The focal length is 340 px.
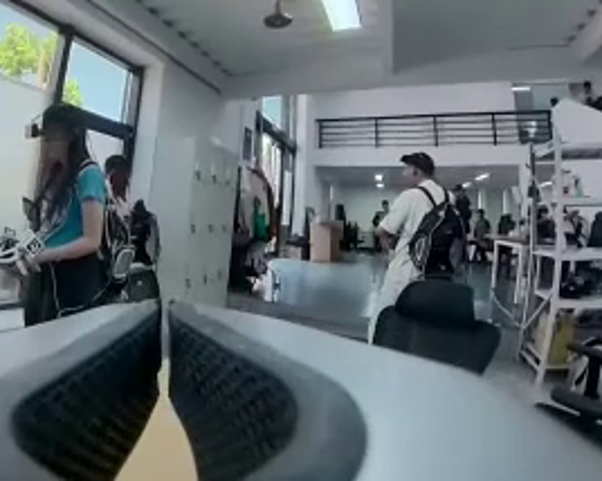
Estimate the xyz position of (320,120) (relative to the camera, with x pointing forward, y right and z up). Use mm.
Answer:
(5115, 354, 1761)

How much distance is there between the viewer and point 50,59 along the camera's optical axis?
5.858 ft

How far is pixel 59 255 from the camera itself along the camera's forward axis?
1.21 metres

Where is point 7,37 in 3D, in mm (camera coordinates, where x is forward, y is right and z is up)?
(1405, -1881, 1289)

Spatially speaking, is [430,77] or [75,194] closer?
[75,194]

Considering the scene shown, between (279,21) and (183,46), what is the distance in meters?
1.27

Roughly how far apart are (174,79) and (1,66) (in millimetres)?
1623

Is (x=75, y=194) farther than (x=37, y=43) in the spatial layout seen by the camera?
No

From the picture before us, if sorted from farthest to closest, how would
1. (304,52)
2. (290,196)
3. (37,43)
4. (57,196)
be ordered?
(290,196) → (304,52) → (37,43) → (57,196)

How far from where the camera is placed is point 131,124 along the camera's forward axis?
269.9 centimetres

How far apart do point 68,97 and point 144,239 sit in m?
1.33

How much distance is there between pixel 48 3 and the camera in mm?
1449

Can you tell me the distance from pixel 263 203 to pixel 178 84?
1.85 meters

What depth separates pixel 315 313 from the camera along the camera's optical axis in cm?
380.4

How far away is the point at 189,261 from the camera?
2.78m

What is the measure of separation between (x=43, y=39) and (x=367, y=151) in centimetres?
440.8

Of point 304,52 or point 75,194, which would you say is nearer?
point 75,194

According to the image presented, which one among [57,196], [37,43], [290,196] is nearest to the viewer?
[57,196]

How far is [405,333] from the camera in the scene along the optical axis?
1579 millimetres

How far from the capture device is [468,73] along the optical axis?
323.4 cm

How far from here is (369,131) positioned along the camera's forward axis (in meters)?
5.05

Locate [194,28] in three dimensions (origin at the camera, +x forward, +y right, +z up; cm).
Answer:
(253.9, -84.3, 186.3)

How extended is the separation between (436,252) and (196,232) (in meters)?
1.78
